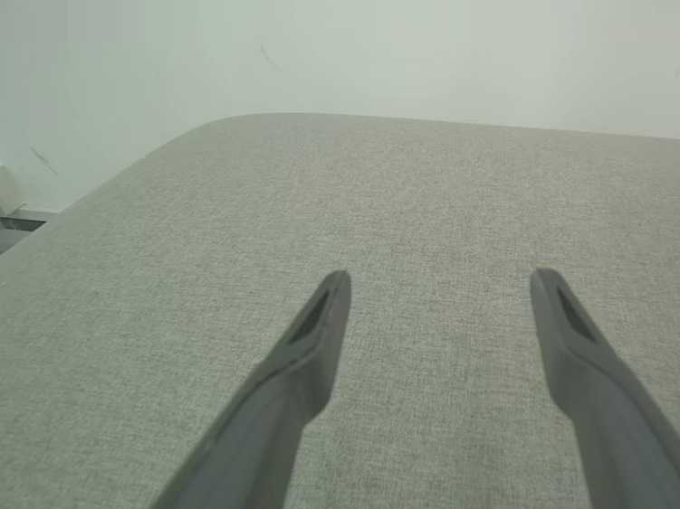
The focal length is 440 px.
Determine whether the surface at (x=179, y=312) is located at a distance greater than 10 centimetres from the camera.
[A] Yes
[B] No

A

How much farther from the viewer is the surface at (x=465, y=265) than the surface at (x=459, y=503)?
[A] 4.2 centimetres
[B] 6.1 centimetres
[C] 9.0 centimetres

C

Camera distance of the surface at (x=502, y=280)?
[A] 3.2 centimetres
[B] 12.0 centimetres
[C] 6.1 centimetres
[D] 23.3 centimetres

D

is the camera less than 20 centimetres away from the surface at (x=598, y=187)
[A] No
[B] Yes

A

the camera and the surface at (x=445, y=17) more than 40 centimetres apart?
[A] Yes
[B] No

A

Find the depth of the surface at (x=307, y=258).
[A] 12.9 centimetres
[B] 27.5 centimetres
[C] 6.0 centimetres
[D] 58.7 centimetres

B

